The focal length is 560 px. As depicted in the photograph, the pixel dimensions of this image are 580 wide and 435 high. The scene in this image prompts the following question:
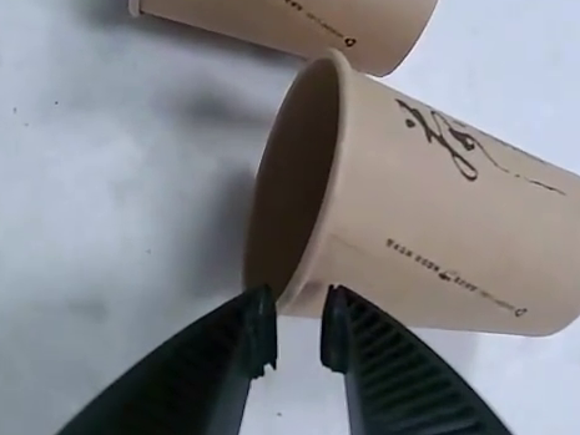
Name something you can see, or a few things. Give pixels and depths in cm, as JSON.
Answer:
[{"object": "paper cup", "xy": [442, 233], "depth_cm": 12.8}]

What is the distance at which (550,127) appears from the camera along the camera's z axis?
22.3cm

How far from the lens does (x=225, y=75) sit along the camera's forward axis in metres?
0.20

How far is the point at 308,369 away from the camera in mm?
175

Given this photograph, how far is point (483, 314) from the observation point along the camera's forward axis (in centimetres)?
14.6

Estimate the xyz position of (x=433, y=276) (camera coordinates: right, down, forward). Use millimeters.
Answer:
(34, 14, 131)

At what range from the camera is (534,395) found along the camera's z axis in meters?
0.19

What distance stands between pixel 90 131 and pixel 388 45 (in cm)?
9.9

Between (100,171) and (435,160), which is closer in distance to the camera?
(435,160)

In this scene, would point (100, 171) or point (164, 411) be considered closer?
point (164, 411)

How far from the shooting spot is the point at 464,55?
0.23 m

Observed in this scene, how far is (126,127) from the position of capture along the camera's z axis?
188mm

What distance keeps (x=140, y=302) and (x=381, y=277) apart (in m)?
0.08

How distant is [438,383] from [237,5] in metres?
0.12

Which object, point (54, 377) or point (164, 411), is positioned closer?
point (164, 411)

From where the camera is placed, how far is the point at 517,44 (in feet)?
0.77

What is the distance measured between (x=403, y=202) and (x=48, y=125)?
0.395 ft

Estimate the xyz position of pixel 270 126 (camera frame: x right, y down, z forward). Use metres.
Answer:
(-0.007, -0.032, 0.199)
